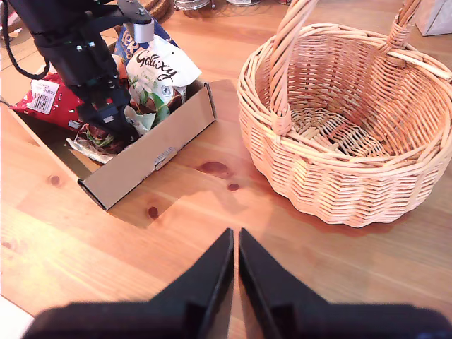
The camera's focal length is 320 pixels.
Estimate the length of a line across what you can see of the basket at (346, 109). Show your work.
Physical span: about 21.0 cm
Edges: (345, 26), (345, 223)
Span in pixels = 223 - 26 = 197 px
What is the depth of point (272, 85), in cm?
24.0
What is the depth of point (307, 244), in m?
0.338
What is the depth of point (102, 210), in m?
0.401
